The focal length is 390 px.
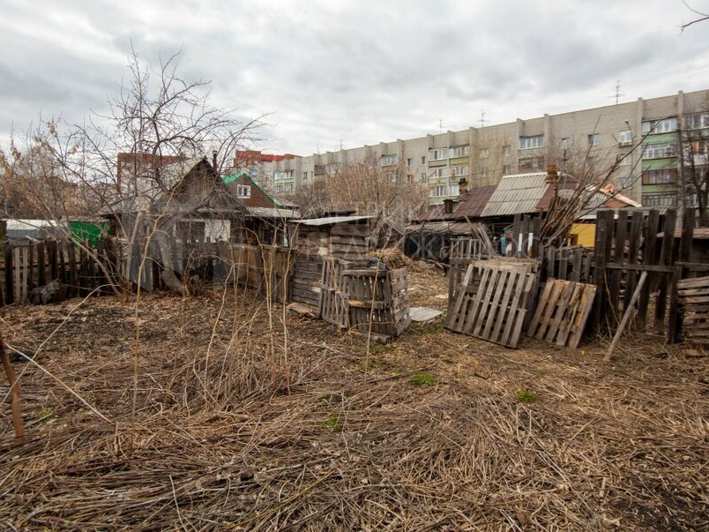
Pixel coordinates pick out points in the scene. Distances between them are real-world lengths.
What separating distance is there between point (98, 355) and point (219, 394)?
2.53 meters

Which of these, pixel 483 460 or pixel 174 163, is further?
pixel 174 163

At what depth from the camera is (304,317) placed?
301 inches

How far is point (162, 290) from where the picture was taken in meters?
9.97

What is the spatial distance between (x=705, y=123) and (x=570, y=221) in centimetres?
3619

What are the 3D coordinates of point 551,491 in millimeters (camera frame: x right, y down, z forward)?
(1230, 1411, 2485)

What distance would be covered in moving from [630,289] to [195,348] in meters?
6.44

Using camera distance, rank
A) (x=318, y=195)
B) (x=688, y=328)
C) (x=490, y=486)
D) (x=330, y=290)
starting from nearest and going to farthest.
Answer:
(x=490, y=486)
(x=688, y=328)
(x=330, y=290)
(x=318, y=195)

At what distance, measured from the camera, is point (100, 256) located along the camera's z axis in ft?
31.0

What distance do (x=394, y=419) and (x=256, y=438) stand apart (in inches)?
45.1

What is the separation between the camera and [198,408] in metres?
3.52

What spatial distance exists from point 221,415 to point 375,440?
1.34m

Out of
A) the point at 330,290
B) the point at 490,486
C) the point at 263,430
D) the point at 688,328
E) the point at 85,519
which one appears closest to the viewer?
the point at 85,519

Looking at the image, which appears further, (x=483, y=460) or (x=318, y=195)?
(x=318, y=195)

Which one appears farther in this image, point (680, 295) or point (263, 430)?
point (680, 295)

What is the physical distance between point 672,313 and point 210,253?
9660mm

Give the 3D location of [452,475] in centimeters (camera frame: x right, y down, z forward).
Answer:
(65, 139, 263)

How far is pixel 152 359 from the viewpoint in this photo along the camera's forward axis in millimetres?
4752

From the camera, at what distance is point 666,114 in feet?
115

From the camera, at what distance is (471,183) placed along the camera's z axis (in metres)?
45.5

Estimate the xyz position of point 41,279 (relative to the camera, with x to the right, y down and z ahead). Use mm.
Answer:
(-6853, 288, 8475)

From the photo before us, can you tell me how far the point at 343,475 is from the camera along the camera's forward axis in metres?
2.56

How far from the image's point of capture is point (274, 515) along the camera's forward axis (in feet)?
7.18
